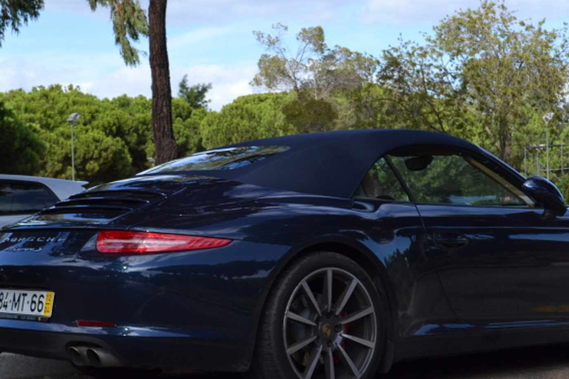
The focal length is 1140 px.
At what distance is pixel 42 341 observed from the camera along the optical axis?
5.48m

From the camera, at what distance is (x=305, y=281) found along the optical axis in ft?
18.3

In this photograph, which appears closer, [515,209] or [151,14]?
[515,209]

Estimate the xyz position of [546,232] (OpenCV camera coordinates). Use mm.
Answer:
(1536, 252, 6641)

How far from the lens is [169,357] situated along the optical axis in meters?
5.33

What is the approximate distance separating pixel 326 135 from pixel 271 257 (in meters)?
1.19

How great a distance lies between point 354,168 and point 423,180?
481 mm

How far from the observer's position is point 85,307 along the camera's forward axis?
536 centimetres

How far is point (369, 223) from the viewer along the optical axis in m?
5.88

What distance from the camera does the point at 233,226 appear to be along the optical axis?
5462 mm

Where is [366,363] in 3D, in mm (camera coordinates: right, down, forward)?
(421, 892, 5833)

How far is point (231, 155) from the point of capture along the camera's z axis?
6.48 m

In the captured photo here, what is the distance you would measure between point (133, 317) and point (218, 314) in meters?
0.39

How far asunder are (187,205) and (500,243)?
6.12 feet

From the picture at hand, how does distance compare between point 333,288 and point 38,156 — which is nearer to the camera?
point 333,288

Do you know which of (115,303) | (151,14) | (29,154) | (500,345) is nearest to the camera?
(115,303)

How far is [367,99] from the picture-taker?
41439 mm

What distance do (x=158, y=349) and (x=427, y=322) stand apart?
1.53 m

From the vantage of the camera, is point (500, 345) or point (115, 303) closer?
point (115, 303)

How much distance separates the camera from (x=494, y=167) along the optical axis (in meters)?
6.80

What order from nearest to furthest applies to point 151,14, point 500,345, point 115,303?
point 115,303 → point 500,345 → point 151,14

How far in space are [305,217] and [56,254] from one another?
121 centimetres

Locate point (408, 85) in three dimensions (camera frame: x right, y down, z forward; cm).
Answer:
(437, -370, 4039)
